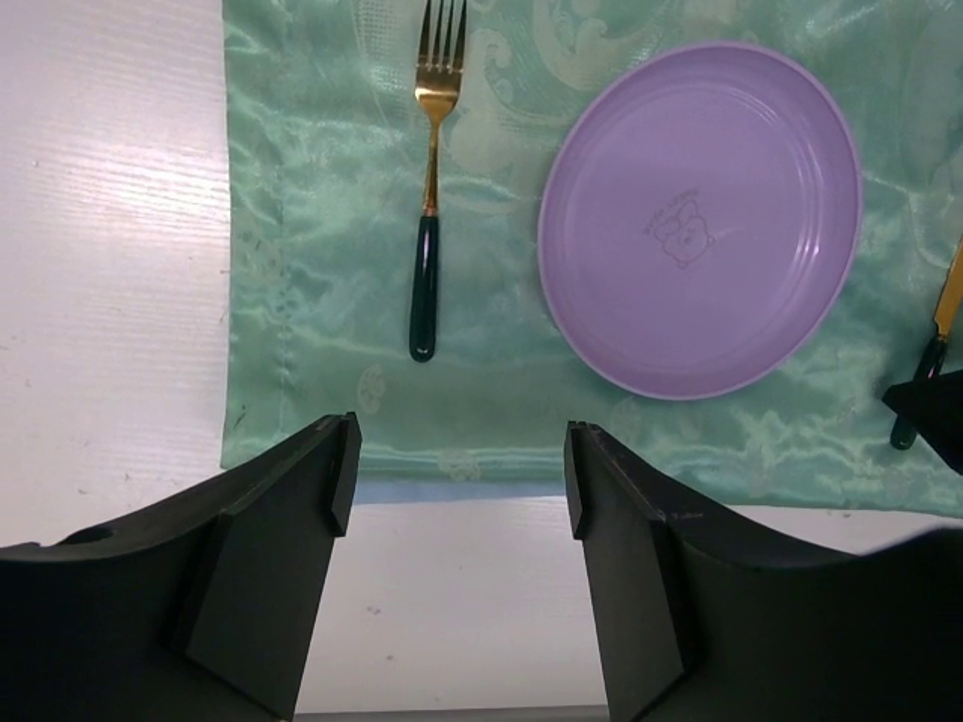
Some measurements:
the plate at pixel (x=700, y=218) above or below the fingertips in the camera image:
above
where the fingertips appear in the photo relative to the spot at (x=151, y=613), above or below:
above
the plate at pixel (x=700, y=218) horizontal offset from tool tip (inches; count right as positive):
5.3
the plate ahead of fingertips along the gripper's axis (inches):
8.3
